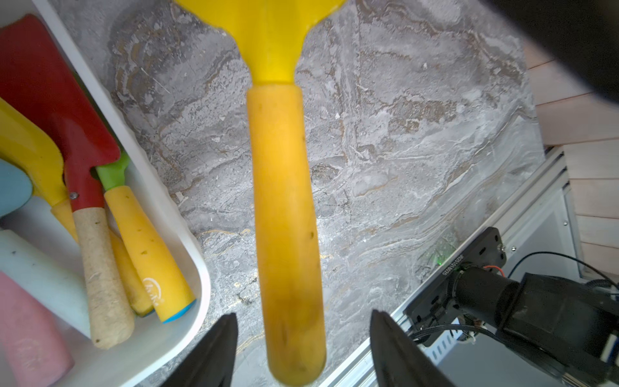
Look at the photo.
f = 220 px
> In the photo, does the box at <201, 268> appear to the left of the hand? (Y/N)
Y
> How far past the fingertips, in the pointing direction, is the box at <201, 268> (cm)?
Estimated 4.9 cm.
